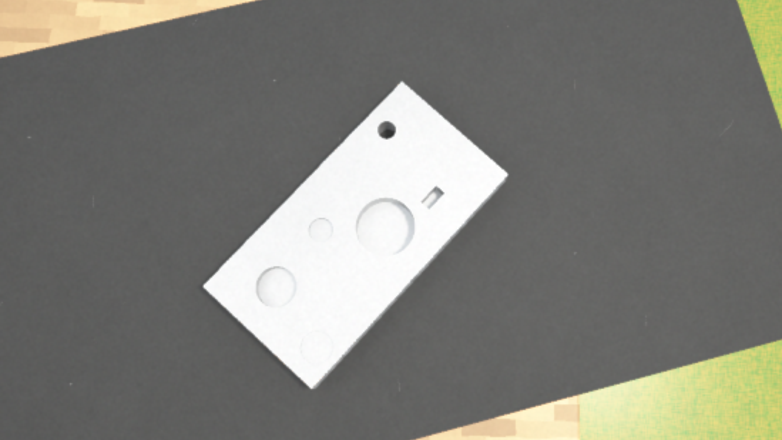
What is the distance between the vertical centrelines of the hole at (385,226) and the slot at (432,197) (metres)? ~0.041 m.
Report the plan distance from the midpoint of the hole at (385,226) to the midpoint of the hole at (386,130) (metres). ~0.075 m.
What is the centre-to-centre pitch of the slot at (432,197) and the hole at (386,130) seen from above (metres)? ~0.063 m.
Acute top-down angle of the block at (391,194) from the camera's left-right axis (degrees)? ~47°.
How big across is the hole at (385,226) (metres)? ~0.045 m.
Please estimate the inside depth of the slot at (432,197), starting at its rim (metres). ~0.015 m.
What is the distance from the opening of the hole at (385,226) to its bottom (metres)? ~0.017 m.
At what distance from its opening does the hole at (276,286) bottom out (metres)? ~0.011 m.
